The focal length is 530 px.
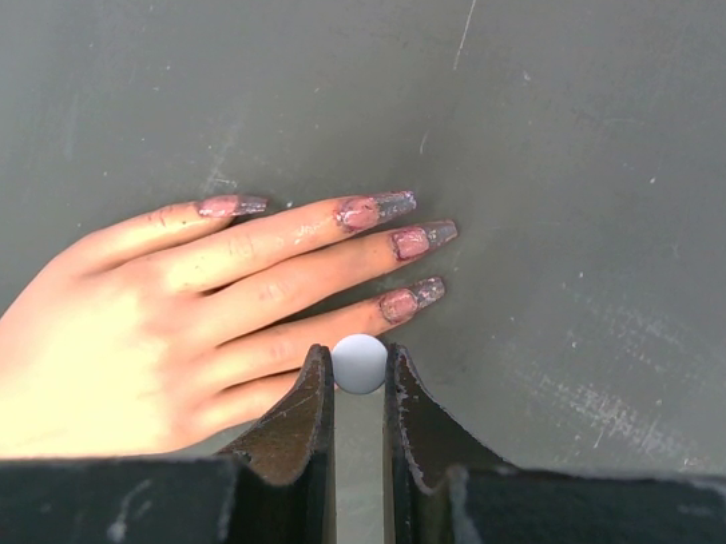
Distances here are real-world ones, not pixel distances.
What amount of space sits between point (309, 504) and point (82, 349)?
14.3 cm

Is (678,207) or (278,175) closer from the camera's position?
(678,207)

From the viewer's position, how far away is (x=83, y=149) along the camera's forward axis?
0.733 ft

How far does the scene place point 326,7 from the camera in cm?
20.0

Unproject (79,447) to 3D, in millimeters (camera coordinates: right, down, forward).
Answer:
(-100, 62, 184)

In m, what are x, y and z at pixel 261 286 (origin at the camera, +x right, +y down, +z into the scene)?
(-0.034, 0.005, 0.175)

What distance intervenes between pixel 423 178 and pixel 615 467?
0.120 m

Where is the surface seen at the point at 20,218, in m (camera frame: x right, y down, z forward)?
(-0.148, -0.023, 0.230)

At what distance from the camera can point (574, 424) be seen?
17.5 centimetres

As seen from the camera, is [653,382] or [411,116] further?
[411,116]

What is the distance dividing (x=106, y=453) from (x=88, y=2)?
184 millimetres

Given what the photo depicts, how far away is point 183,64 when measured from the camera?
21.3cm

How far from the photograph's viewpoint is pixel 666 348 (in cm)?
16.9

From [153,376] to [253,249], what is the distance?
5.5 cm

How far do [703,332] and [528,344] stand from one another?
5.6 cm

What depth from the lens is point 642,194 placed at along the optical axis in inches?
6.77

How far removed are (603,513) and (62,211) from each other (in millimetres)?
244

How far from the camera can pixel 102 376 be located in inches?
7.01

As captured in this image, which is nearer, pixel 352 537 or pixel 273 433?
pixel 273 433

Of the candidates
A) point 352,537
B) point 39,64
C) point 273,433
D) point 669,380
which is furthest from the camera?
point 39,64

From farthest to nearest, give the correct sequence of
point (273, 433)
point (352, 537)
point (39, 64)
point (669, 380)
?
point (39, 64)
point (352, 537)
point (669, 380)
point (273, 433)

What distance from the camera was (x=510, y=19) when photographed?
0.184 m

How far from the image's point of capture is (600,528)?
0.031m
